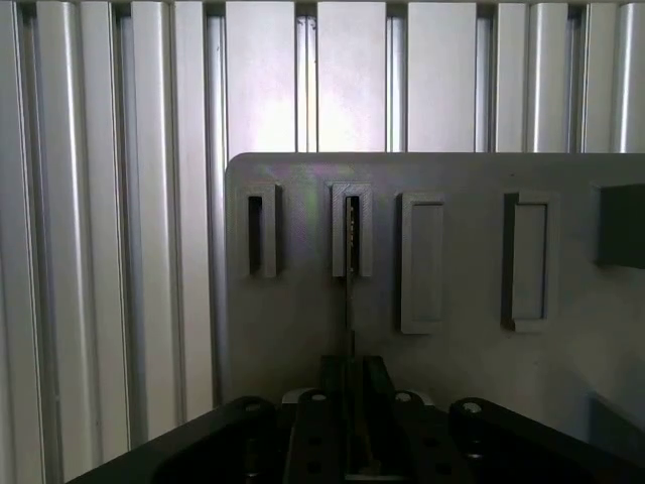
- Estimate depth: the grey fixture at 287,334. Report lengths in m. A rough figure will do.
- 0.17 meters
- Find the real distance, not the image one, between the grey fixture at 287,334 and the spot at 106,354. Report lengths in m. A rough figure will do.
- 0.08 meters
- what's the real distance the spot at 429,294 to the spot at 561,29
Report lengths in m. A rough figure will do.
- 0.13 meters
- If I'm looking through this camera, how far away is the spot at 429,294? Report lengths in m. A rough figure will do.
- 0.16 meters
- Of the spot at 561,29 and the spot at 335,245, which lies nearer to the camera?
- the spot at 335,245
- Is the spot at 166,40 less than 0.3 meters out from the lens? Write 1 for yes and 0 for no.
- 1
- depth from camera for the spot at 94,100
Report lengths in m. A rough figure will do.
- 0.17 meters
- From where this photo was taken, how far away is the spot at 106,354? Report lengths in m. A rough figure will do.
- 0.18 meters
